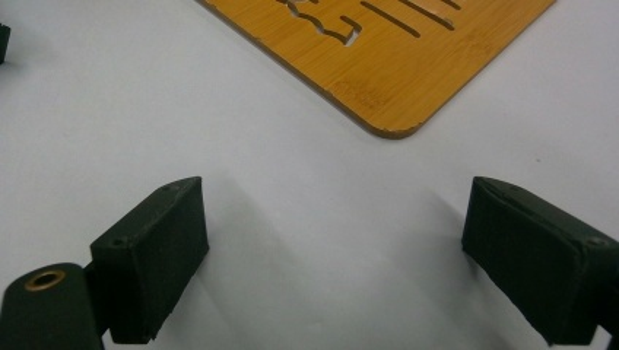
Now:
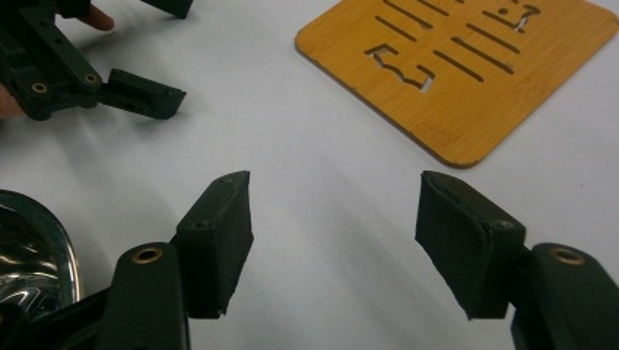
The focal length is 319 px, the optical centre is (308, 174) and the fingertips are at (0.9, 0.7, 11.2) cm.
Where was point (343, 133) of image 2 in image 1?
[239, 92]
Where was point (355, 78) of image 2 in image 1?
[261, 27]
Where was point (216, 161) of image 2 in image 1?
[52, 127]
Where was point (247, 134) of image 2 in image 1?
[105, 93]
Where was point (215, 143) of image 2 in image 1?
[54, 104]
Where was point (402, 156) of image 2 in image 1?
[315, 122]
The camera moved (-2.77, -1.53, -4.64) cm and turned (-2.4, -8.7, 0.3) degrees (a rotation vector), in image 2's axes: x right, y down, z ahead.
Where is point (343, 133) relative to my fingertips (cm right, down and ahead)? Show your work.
In image 1: (239, 92)
Lens distortion: small
Without the rotation = (239, 92) rotated by (2.4, 8.7, -0.3) degrees = (288, 80)
Parallax in x = 288 - 343 = -55 px
Pixels from centre = 288 - 308 = -20 px
Depth = (focal length * move right - pixels from centre * move ahead) / parallax = (319 * (-2.77) - (-20) * (-4.64)) / (-55) = (-883.63 - 92.8) / (-55) = -976.43 / (-55) = 17.8 cm
Right of the camera = (x - centre x) * depth / focal length = (343 - 308) * 17.8 / 319 = 2.0 cm
Down from the camera = (y - centre y) * depth / focal length = (133 - 174) * 17.8 / 319 = -2.3 cm
Offset = (right, down, depth) - fingertips = (2.0, -2.3, 17.8) - (0.9, 0.7, 11.2) = (1.1, -3.0, 6.6) cm
Would closing now pinch that exact spot? no
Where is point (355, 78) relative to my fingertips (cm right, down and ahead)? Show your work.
In image 1: (261, 27)
Lens distortion: small
Without the rotation = (261, 27) rotated by (2.4, 8.7, -0.3) degrees = (309, 12)
Parallax in y = 12 - 78 = -66 px
Pixels from centre = 12 - 174 = -162 px
Depth = (focal length * move down - pixels from centre * move ahead) / parallax = (319 * (-1.53) - (-162) * (-4.64)) / (-66) = (-488.07 - 751.68) / (-66) = -1239.75 / (-66) = 18.8 cm
Right of the camera = (x - centre x) * depth / focal length = (355 - 308) * 18.8 / 319 = 2.8 cm
Down from the camera = (y - centre y) * depth / focal length = (78 - 174) * 18.8 / 319 = -5.7 cm
Offset = (right, down, depth) - fingertips = (2.8, -5.7, 18.8) - (0.9, 0.7, 11.2) = (1.9, -6.4, 7.6) cm
Would closing now pinch that exact spot? no
